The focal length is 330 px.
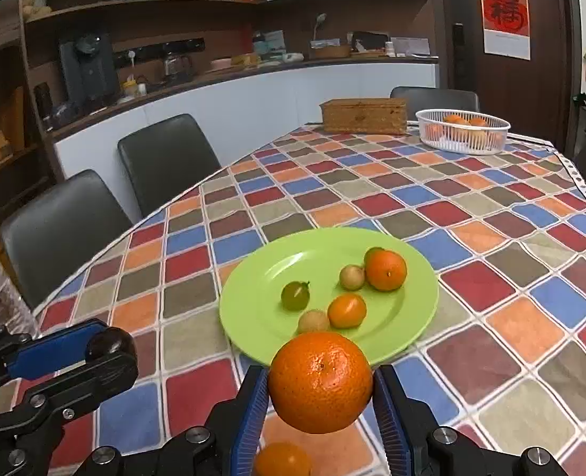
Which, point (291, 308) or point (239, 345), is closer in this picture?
point (239, 345)

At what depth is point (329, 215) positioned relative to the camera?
49.3 cm

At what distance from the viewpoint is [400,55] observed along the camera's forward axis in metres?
1.781

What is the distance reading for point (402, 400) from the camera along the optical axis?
8.6 centimetres

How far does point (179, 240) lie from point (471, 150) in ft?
2.280

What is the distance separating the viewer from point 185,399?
0.811 feet

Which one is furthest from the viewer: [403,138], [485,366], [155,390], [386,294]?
[403,138]

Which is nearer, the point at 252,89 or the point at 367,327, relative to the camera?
the point at 367,327

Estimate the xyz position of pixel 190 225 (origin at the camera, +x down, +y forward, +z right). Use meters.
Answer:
(-0.025, 0.552, -0.179)

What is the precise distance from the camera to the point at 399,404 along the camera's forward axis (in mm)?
83

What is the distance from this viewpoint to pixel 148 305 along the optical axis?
37.4cm

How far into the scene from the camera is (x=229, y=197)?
63.4cm

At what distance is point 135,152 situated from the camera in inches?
40.70

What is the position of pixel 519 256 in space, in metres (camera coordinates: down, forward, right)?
(0.014, 0.342, 0.285)

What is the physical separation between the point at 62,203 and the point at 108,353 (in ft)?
2.927

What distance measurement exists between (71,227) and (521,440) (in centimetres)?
102.4

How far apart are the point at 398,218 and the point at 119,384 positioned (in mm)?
422

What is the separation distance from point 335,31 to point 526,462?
2425 millimetres

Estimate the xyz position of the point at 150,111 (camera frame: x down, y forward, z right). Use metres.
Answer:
(-0.506, 1.127, -0.555)

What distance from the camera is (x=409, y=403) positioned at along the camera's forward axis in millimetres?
84

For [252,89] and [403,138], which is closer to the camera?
[403,138]

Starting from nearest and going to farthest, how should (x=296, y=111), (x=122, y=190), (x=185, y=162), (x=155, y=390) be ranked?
1. (x=155, y=390)
2. (x=122, y=190)
3. (x=185, y=162)
4. (x=296, y=111)

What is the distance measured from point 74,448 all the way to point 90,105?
57.08 inches
